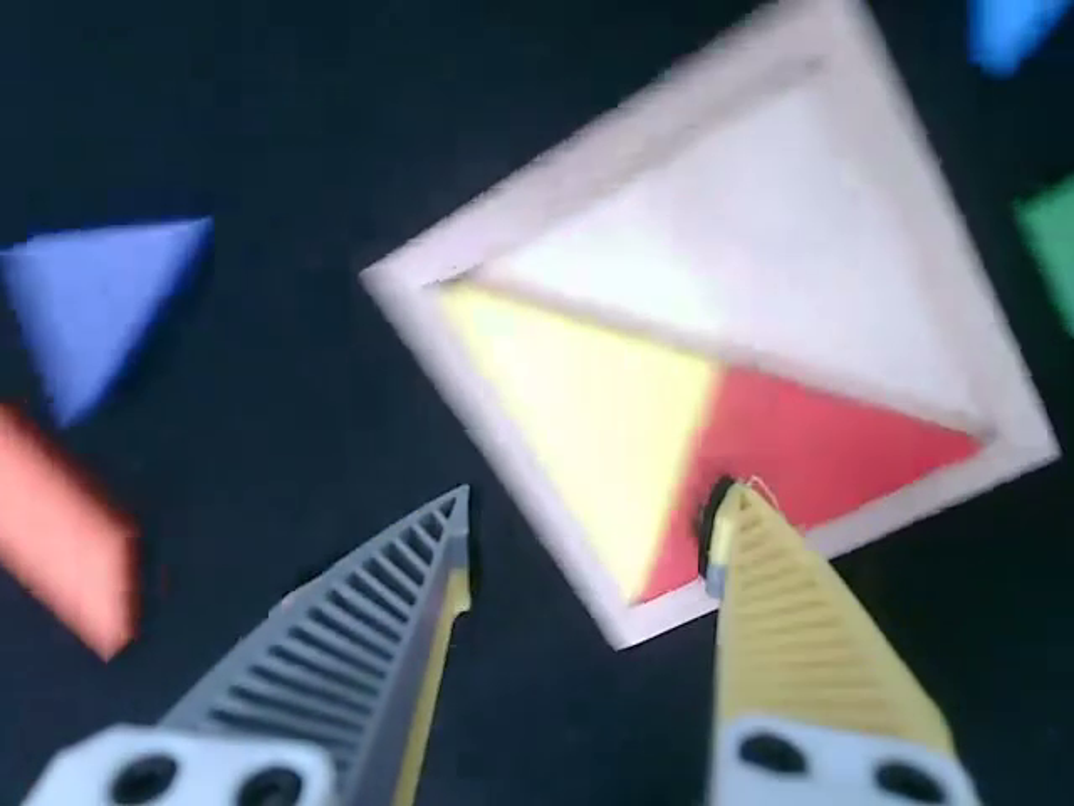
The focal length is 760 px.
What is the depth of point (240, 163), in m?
0.19
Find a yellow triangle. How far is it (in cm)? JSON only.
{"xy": [606, 403], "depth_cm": 19.9}
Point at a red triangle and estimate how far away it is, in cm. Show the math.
Position in the image: (829, 452)
Edge pixels: (742, 370), (810, 525)
Span in the image = √((810 − 742)² + (525 − 370)²) = 169 px
Actual span ≈ 4.6 cm
Distance from the camera = focal length × actual span / span in the image = 760 × 4.6 / 169 = 20.7 cm
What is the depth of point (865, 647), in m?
0.09
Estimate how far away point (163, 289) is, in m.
0.19
